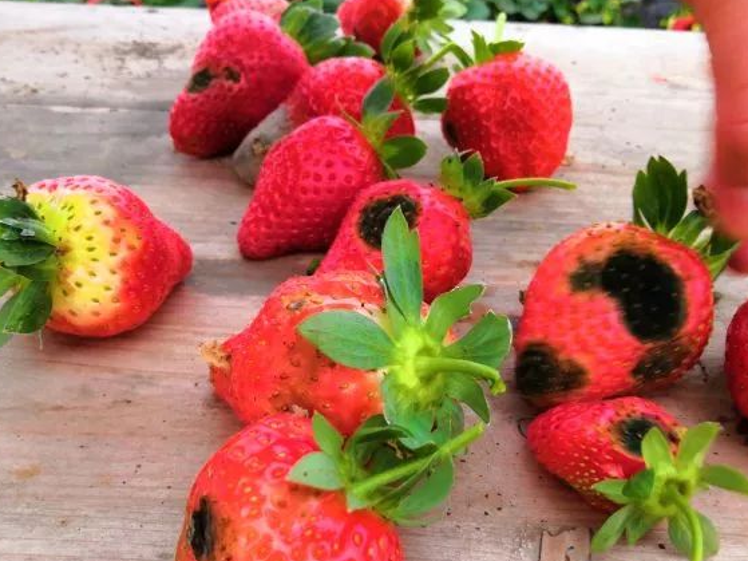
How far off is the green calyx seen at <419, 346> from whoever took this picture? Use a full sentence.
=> Seen from the camera, the green calyx seen at <419, 346> lies at a depth of 9.6 inches.
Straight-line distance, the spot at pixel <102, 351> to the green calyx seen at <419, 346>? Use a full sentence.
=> The direct distance between the spot at pixel <102, 351> and the green calyx seen at <419, 346> works out to 3.6 inches.
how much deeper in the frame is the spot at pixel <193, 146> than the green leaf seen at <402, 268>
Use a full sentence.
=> Behind the green leaf seen at <402, 268>, at a greater camera distance, sits the spot at pixel <193, 146>, by 5.1 inches.
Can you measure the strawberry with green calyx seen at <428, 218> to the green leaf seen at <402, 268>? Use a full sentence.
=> The 3D distance between the strawberry with green calyx seen at <428, 218> and the green leaf seen at <402, 268> comes to 2.2 inches.
